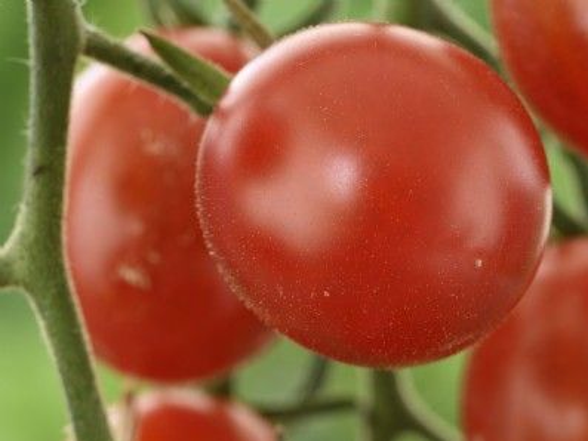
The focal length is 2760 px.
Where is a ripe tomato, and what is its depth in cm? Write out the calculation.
Position in the image: (148, 227)
Edge pixels: (134, 40), (169, 381)
Span in pixels = sqrt((169 - 134)^2 + (381 - 40)^2) = 343 px
Real span ≈ 3.0 cm
Depth = focal length * real span / span in pixels = 2760 * 3.0 / 343 = 24.1 cm
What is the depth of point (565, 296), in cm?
24.1
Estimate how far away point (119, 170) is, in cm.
23.8
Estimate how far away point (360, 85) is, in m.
0.197
